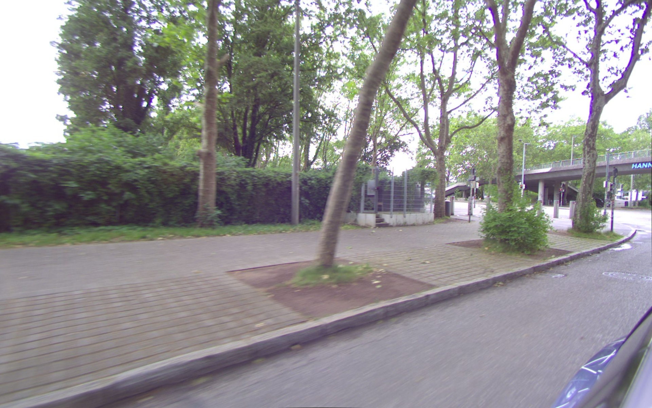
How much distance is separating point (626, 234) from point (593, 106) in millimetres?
5366

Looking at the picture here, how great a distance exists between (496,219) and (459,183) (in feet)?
204

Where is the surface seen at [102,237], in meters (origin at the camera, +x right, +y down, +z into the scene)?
(-5.80, 0.94, 8.92)

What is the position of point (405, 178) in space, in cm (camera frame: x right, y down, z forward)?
(391, -97, 1568)

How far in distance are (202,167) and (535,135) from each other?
2498 inches

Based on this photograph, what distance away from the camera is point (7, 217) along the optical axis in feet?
31.8

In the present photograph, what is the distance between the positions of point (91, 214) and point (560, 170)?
61.9 metres

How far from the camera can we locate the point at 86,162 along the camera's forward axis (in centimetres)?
1025

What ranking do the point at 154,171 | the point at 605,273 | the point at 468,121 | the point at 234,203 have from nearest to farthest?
1. the point at 605,273
2. the point at 154,171
3. the point at 234,203
4. the point at 468,121

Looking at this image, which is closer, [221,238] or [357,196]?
[221,238]

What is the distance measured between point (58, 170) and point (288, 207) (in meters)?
7.96

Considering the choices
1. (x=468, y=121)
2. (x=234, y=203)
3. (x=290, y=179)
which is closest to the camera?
(x=234, y=203)

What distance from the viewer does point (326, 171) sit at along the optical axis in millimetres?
19052

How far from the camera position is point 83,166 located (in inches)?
401

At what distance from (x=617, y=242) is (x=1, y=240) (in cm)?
1897

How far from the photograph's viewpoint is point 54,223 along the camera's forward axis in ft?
33.9

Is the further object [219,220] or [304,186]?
[304,186]

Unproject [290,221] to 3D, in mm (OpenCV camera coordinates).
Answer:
(-1295, 858, 14191)

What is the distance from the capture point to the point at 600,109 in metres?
14.1

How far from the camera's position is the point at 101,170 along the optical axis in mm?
10435

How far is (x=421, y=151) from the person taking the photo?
76.3 m

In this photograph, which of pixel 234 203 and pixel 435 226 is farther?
pixel 435 226

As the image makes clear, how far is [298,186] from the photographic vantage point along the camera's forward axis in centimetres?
1464
